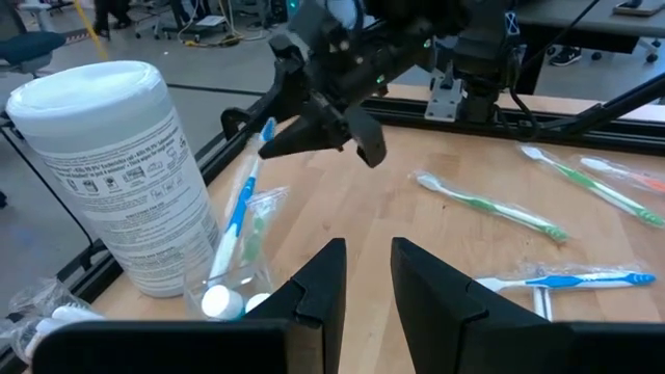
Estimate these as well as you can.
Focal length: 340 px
<question>What lateral offset do the fingertips have to make up to be aligned with the green toothbrush at [430, 182]? Give it in inches. A rough figure will do.</question>
<answer>right 5</answer>
<question>If the gripper moves 9 inches in the direction it points, is it still short of the green toothbrush at [430, 182], or not? (yes/no)</question>
<answer>Yes</answer>
